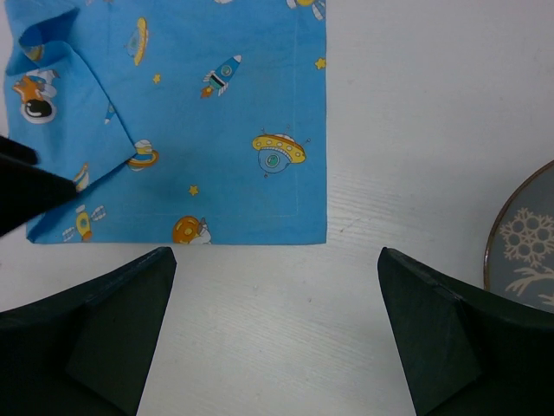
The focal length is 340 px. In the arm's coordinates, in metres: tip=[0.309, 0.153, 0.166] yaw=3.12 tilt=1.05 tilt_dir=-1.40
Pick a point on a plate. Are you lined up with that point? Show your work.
Plate: at (523, 243)
Going straight down, the gripper lands at: (335, 259)
Error right in the picture ≈ 0.142 m
Error up in the picture ≈ 0.009 m
Picture right, in the arm's axes = (cos(yaw), sin(yaw)) = (cos(3.12), sin(3.12)) = (-1.000, 0.022)
Picture up, in the arm's axes = (-sin(yaw), cos(yaw)) = (-0.022, -1.000)
Move = error right * picture right + error up * picture up = 0.142 * (-1.000, 0.022) + 0.009 * (-0.022, -1.000) = (-0.142, -0.006) m
Target = tip + move = (0.309, 0.153) + (-0.142, -0.006) = (0.167, 0.147) m
Length of the move = sqrt((-0.142)^2 + (-0.006)^2) = 0.142 m
Lined up (within 0.02 m)? 0.142 >= 0.02, so no
